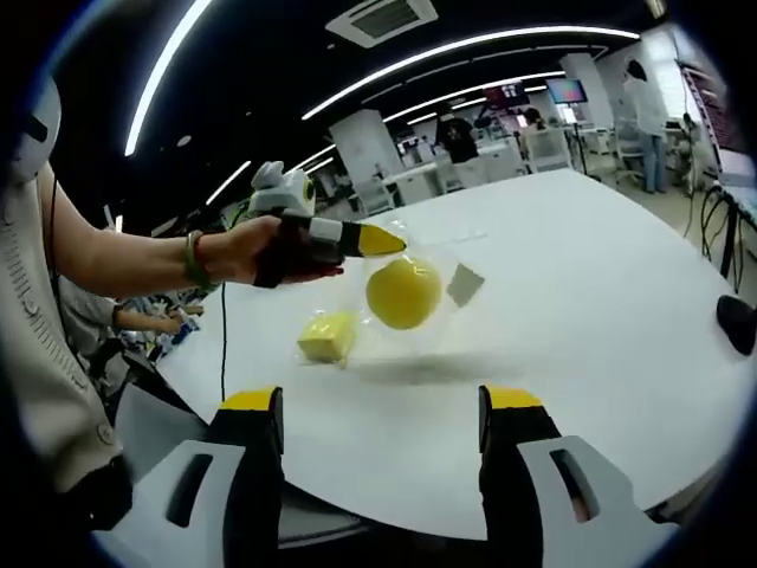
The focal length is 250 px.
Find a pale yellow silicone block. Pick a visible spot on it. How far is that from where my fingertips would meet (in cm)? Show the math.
Where the fingertips would meet: pixel (400, 382), depth ≈ 12.8 cm
Pale yellow silicone block: pixel (327, 337), depth ≈ 37.1 cm
Forward = object depth − fingertip depth = 37.1 − 12.8 = 24.3 cm
Right of the fingertips ≈ -9.3 cm
Down from the fingertips ≈ 3.3 cm
Straight-line distance = √(forward² + right² + down²) = √(24.3² + (-9.3)² + 3.3²) = 26.2 cm
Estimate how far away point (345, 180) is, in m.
5.171
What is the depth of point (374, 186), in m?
3.471
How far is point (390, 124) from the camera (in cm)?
499.8
